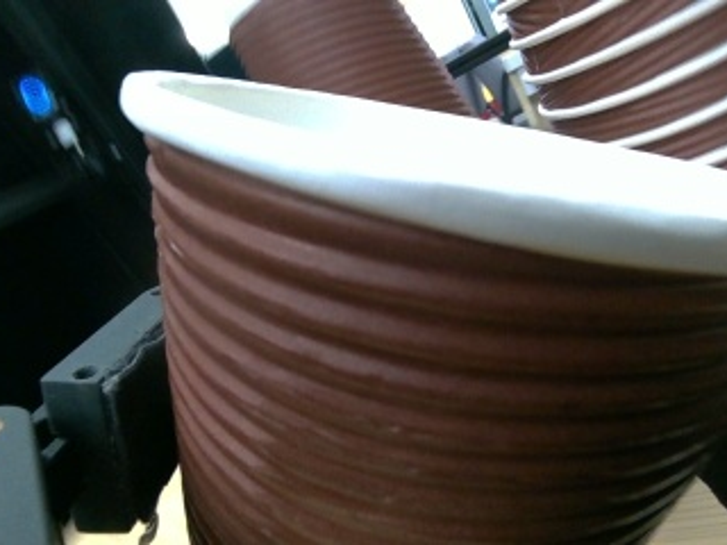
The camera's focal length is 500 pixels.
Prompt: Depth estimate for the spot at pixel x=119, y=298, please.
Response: Around 52.0 inches

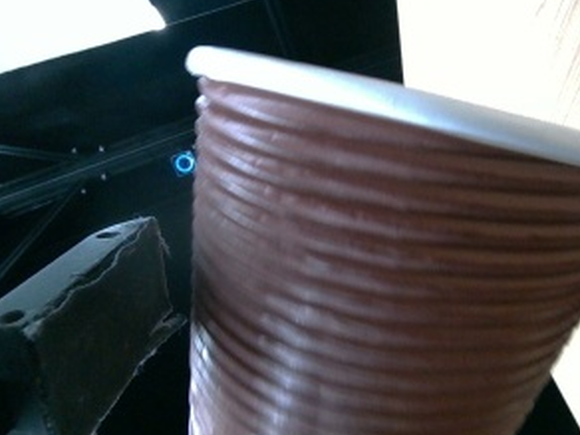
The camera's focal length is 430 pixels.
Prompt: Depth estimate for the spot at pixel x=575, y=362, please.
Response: Around 12.4 inches

